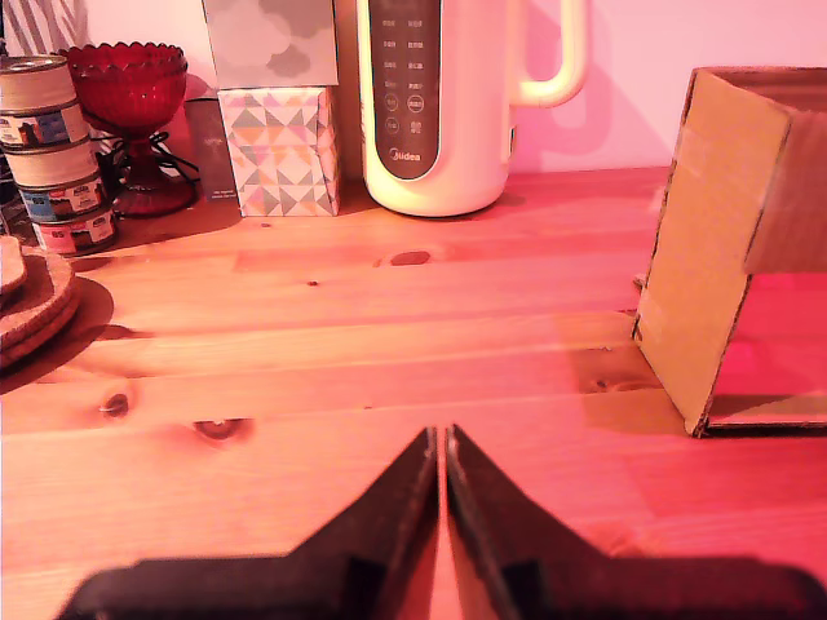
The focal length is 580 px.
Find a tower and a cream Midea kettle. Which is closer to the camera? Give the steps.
Tower: at (725, 258), depth ≈ 28.4 cm
Cream Midea kettle: at (445, 103), depth ≈ 51.0 cm
Comparison: 28.4 < 51.0
Closer to the camera: tower
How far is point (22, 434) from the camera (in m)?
0.328
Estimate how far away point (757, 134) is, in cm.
25.5
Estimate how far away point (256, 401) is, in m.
0.347
